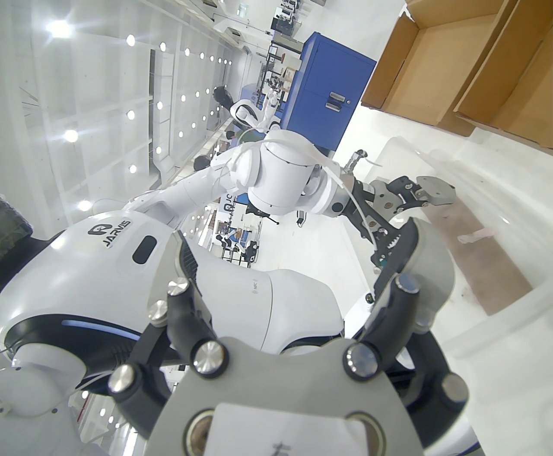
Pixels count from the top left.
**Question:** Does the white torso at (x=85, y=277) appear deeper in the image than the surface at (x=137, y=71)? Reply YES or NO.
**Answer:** NO

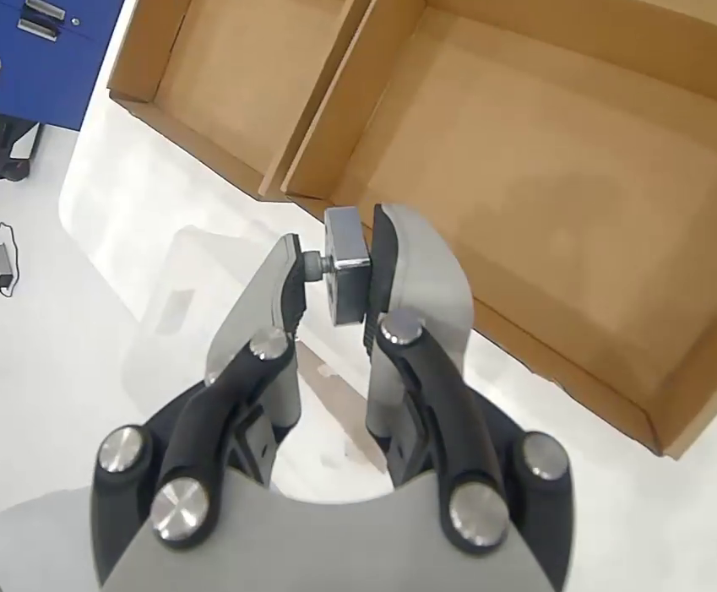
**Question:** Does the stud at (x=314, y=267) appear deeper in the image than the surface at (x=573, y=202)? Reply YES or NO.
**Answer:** NO

